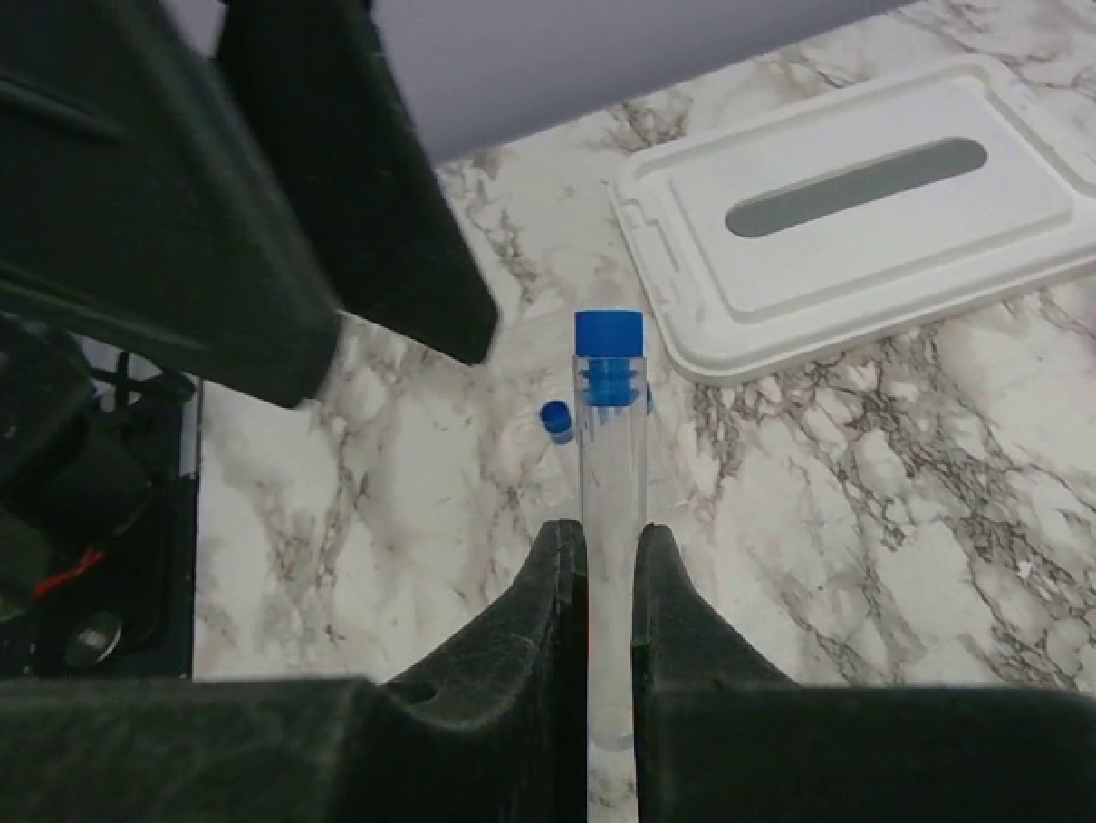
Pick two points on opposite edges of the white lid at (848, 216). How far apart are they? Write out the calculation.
Actual size ≈ 29.0 cm
Opposite edges: (644, 281), (1082, 143)
Apparent size = √((1082 − 644)² + (281 − 143)²) = 459 px
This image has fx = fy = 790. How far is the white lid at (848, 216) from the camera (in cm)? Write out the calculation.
Depth = focal length × actual size ÷ apparent size = 790 × 29.0 ÷ 459 = 49.9 cm
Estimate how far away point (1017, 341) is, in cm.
42.6
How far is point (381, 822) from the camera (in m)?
0.04
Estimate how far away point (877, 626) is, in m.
0.35
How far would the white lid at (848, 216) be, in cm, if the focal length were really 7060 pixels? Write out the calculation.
Depth = focal length × actual size ÷ apparent size = 7060 × 29.0 ÷ 459 = 446.1 cm
